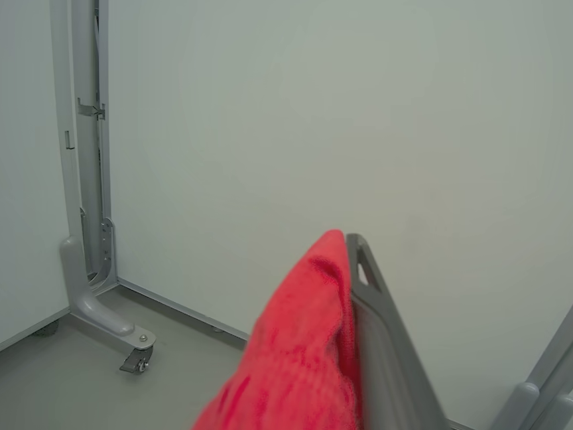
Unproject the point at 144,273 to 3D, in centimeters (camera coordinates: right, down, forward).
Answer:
(-33.1, 13.9, 80.6)

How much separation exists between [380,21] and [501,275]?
451 millimetres

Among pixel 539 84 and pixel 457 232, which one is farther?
pixel 457 232

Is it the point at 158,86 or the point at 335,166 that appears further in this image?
the point at 158,86

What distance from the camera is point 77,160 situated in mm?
649

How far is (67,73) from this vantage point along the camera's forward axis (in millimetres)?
582

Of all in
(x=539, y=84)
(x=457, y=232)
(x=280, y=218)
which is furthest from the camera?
(x=280, y=218)

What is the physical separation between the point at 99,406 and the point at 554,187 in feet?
2.835

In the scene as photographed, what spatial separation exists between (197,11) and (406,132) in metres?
0.418

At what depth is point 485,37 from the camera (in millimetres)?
418

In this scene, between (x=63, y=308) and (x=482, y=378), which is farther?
(x=63, y=308)

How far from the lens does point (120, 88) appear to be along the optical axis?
27.00 inches

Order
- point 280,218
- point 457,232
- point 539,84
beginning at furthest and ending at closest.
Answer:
1. point 280,218
2. point 457,232
3. point 539,84

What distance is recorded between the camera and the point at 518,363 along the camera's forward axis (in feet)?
1.672

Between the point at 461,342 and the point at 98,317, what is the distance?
72.1 cm

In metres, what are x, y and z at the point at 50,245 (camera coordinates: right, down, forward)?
(-0.436, 0.056, 0.648)

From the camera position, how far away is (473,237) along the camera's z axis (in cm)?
49.5

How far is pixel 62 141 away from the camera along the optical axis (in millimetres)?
611

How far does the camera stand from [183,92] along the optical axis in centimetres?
63.4

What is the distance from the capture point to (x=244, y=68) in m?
0.573

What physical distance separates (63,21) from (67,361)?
63.3 centimetres

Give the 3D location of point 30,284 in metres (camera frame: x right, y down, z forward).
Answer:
(-0.463, 0.126, 0.634)

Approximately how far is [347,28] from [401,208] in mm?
300
